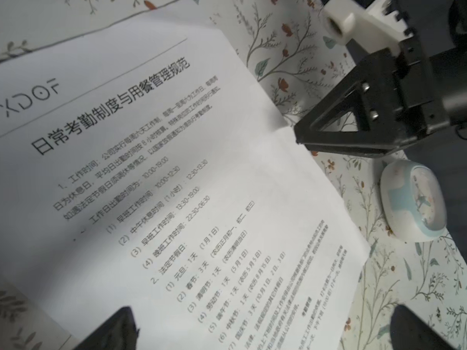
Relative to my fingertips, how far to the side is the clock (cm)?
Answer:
About 18.0 cm right, I think.
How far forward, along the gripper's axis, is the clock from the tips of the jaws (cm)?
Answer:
Still 19.1 cm.
